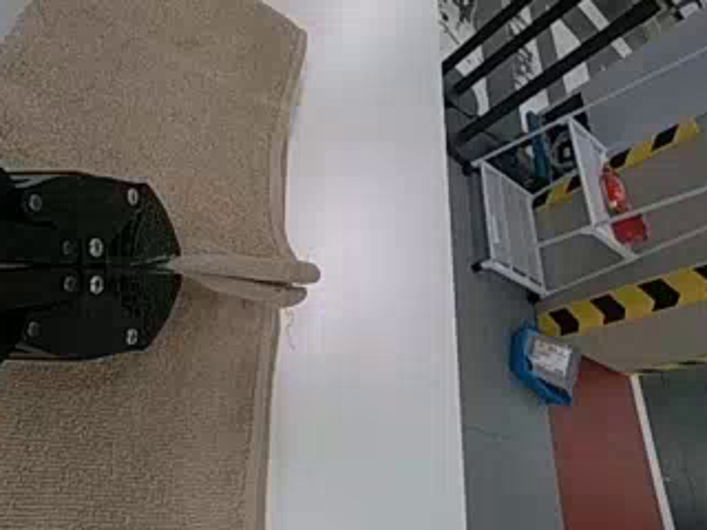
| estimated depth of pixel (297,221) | 14.0 inches |
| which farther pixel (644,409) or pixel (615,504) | pixel (644,409) |
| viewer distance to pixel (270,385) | 11.4 inches |
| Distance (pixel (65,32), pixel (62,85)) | 1.5 inches |
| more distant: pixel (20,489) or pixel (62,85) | pixel (62,85) |
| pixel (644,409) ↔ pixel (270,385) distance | 110.8 inches |
